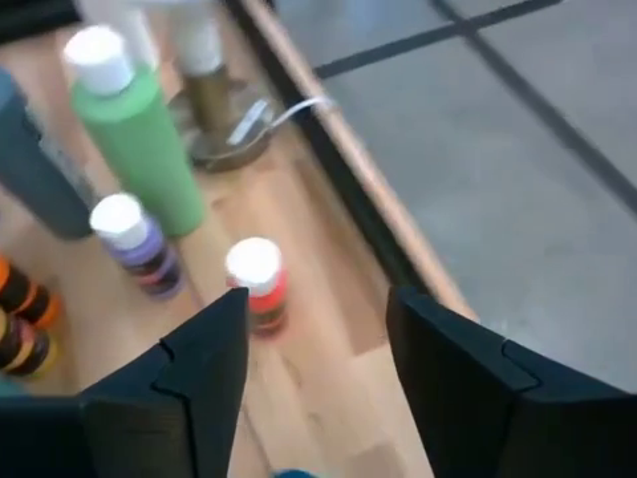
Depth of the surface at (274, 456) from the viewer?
0.27 m

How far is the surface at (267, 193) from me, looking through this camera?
0.36 m

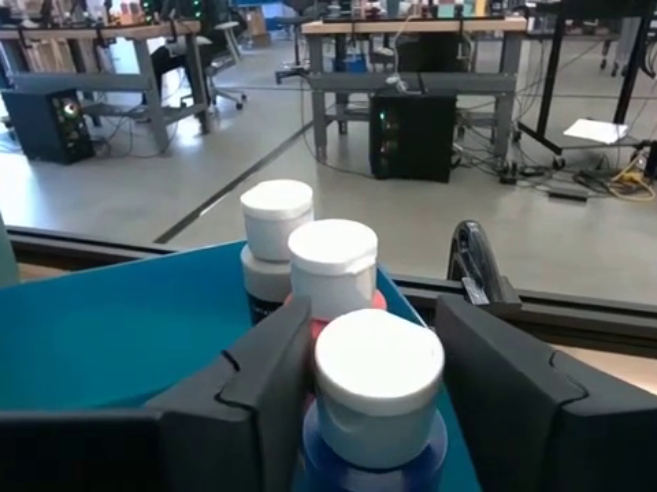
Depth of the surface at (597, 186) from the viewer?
2.36 m

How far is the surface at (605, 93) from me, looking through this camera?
3.69 m

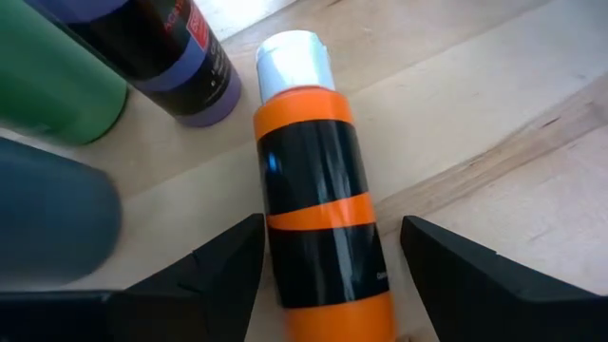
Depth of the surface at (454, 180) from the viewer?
0.11 m

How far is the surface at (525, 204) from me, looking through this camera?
0.11 m

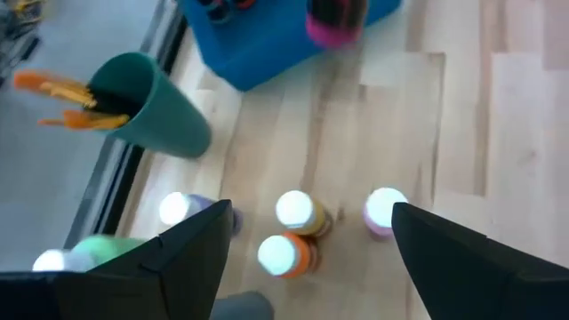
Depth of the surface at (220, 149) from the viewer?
0.36 m

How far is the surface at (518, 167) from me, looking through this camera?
0.26 m

